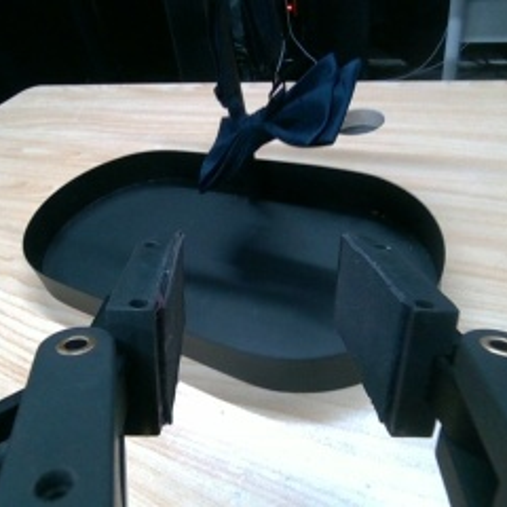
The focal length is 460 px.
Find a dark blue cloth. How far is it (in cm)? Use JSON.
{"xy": [301, 119], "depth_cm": 23.8}
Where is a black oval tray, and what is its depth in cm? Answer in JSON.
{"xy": [263, 227], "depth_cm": 32.7}
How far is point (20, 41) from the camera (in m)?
1.329
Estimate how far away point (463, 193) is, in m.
0.312
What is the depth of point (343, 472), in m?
0.197
